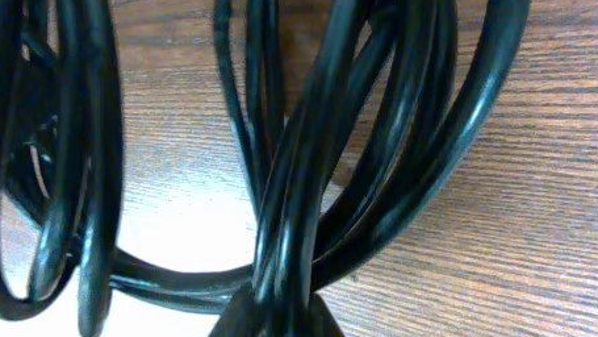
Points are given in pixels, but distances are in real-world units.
Give an estimate of the distance between pixel x=556, y=66 and pixel x=564, y=125.
1.5cm
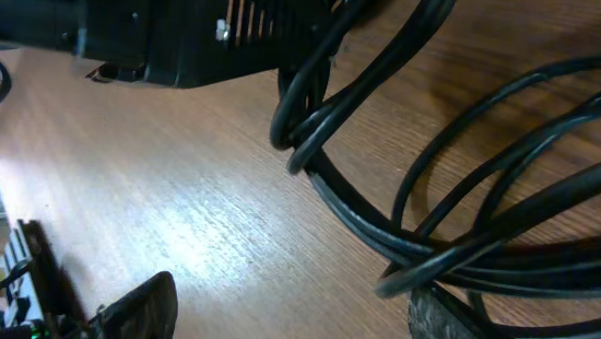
Give an estimate of the distance between pixel x=251, y=112 and pixel x=292, y=310.
(A) 53.2cm (B) 13.8cm (C) 27.1cm
(B)
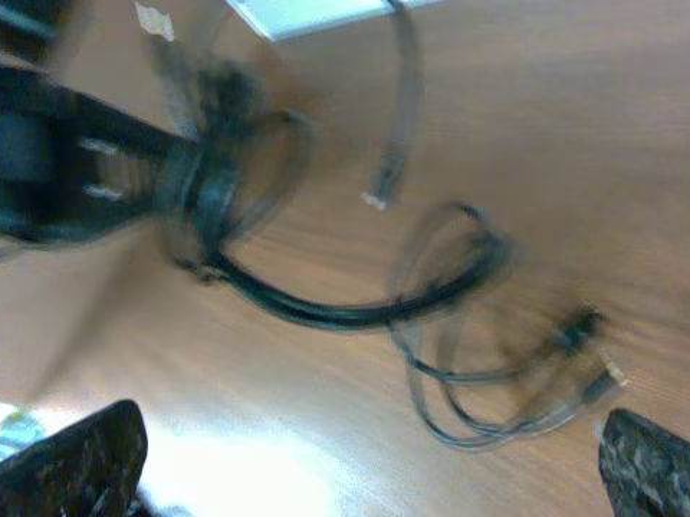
Give an estimate of the distance between pixel x=189, y=308 and pixel x=646, y=142.
(A) 56.1cm (B) 26.1cm
(A)
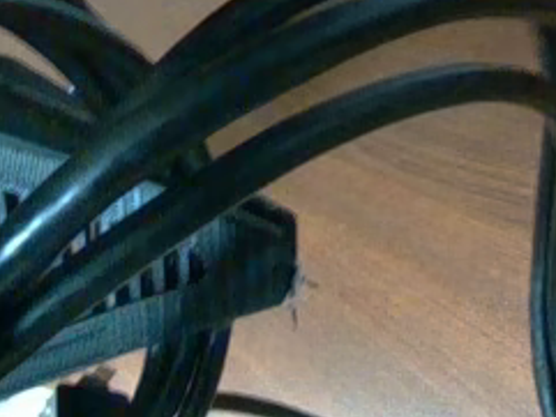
Give an estimate of the distance between pixel x=365, y=316 and pixel x=340, y=224.
(A) 19.6cm (B) 9.1cm
(B)
